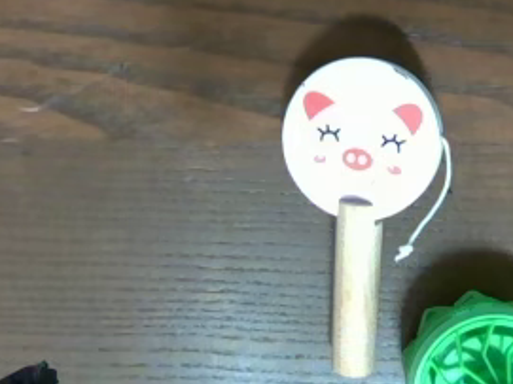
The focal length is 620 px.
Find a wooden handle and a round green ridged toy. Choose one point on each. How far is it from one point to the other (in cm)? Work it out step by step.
Wooden handle: at (360, 229), depth: about 19.1 cm
Round green ridged toy: at (485, 364), depth: about 19.0 cm
Difference across the image: about 5.7 cm
Depth difference = 19.1 - 19.0 = 0.1 cm
Straight-line distance = sqrt(difference across the image^2 + depth difference^2) = sqrt(5.7^2 + 0.1^2) = 5.7 cm
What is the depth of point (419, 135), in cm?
18.3
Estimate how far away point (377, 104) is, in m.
0.184
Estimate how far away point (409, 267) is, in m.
0.213
